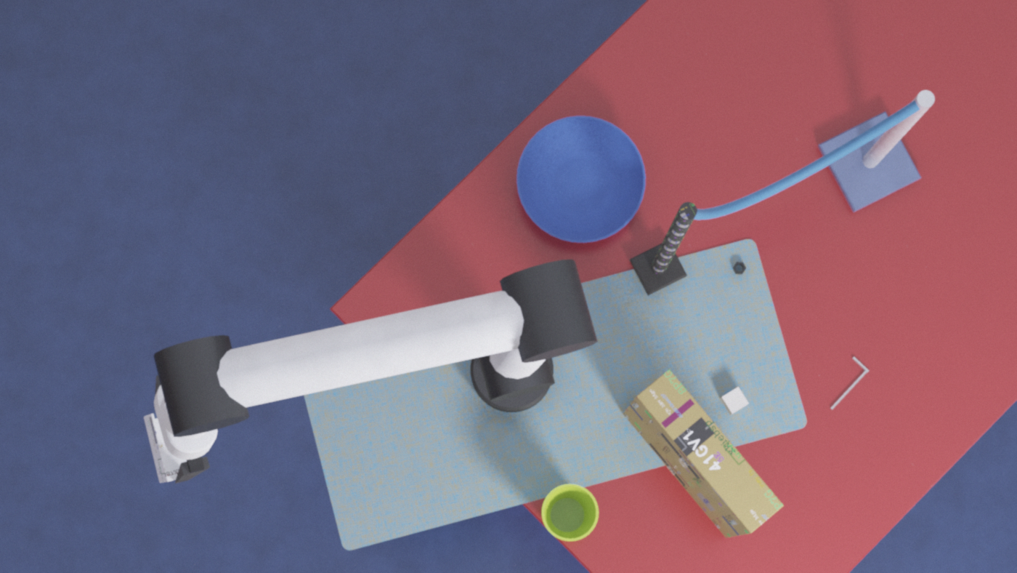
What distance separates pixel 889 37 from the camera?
2891mm

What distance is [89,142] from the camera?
3.690 meters

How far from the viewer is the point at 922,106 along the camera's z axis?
248.0cm

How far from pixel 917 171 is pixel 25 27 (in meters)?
1.721

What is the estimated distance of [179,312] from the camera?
11.964 ft

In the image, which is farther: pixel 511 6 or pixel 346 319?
pixel 511 6

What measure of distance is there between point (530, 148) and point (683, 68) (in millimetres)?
253

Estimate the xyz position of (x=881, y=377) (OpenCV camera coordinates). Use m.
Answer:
(0.516, 0.125, 2.822)

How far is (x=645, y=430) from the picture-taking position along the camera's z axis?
2711 mm

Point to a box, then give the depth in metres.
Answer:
(701,457), 2.527 metres

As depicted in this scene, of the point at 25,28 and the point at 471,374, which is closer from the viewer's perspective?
the point at 471,374

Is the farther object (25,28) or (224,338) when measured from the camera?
(25,28)

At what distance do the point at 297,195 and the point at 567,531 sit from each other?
1121mm

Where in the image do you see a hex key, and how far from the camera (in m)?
[853, 384], 2.816 m

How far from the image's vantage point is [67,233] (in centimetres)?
366.6

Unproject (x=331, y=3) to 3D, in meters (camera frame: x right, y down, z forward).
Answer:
(-0.323, -0.517, 3.730)

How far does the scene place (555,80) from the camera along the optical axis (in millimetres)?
3712

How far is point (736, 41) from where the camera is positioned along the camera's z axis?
288.9 cm

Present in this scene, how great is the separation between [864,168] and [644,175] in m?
0.310
